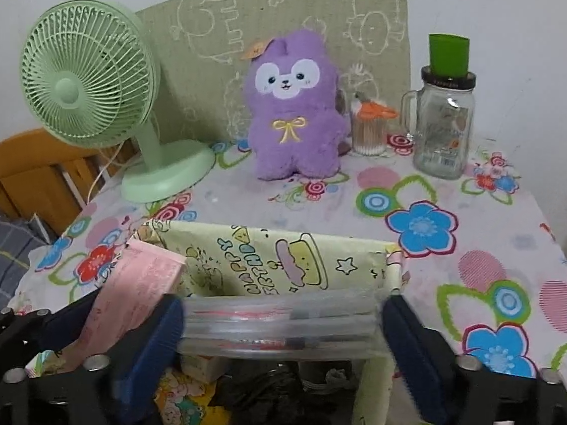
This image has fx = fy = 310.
[INFO] front-most of the yellow cartoon-print fabric box near (227,259), the green desk fan near (89,68): yellow cartoon-print fabric box
[INFO] the purple plush near (297,130) to the pink packet near (146,271) straight line (inches): 11.3
[INFO] farther from camera (the purple plush near (297,130) vs the pink packet near (146,271)): purple plush
[INFO] the purple plush near (297,130) physical width (inches): 4.6
